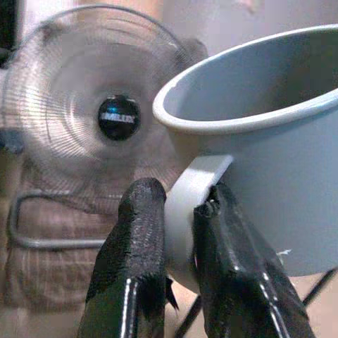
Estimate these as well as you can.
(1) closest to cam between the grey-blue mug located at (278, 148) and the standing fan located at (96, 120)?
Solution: The grey-blue mug.
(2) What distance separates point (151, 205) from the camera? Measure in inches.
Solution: Around 3.1 inches.
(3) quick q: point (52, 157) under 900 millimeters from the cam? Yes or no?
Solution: Yes.
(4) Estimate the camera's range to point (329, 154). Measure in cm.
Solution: Around 8.8 centimeters.
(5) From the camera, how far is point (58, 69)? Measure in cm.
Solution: Around 50.8 centimeters.
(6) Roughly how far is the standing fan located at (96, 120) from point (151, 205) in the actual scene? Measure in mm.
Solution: Around 500 millimeters.
